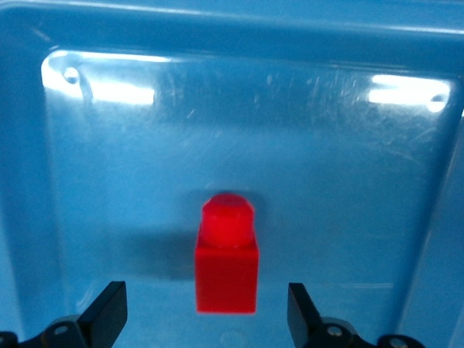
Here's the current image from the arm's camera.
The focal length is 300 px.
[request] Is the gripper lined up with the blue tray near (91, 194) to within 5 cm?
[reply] No.
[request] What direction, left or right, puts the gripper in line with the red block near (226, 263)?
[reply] Right.
